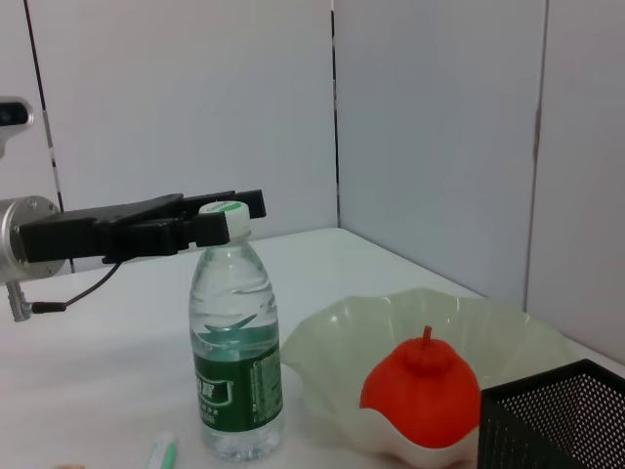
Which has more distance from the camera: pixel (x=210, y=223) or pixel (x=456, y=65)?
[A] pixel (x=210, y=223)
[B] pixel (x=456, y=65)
B
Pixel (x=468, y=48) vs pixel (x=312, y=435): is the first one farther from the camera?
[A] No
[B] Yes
B
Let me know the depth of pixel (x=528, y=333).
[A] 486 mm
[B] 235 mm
A
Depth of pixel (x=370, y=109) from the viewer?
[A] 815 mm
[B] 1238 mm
A
